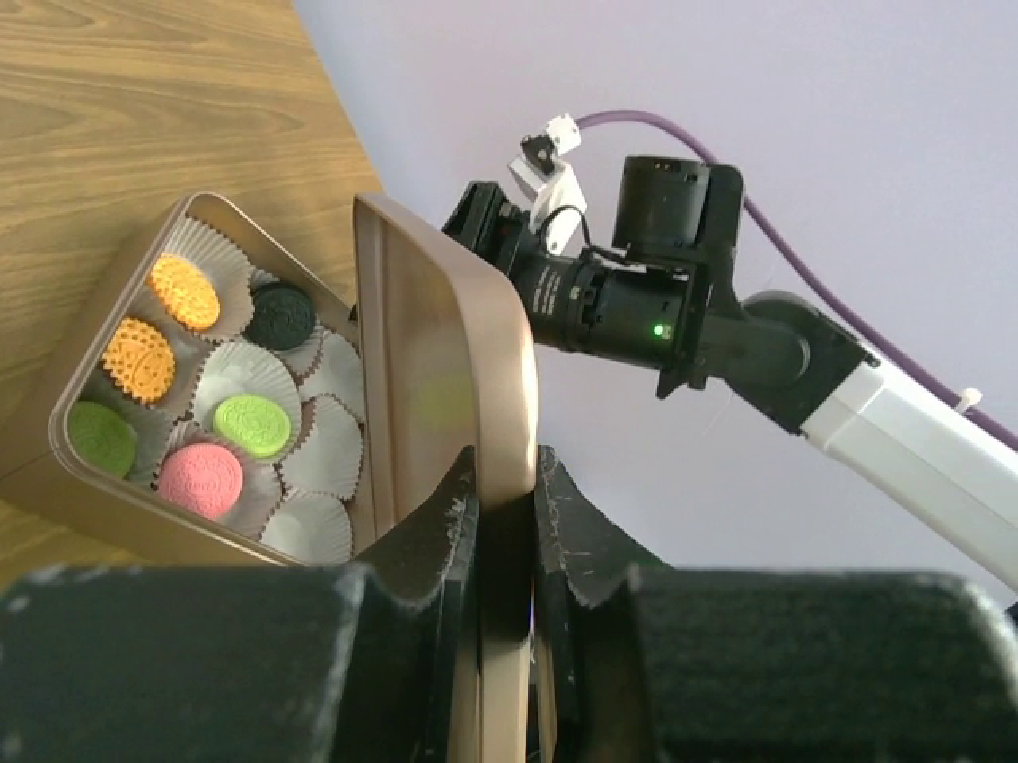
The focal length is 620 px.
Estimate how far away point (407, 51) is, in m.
0.640
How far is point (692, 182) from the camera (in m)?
0.326
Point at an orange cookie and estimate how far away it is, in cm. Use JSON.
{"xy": [182, 286], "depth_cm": 35.7}
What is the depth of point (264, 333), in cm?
39.7
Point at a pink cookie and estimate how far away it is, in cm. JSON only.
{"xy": [202, 477], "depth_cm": 32.2}
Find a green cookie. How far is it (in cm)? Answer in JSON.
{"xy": [252, 422], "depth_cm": 36.2}
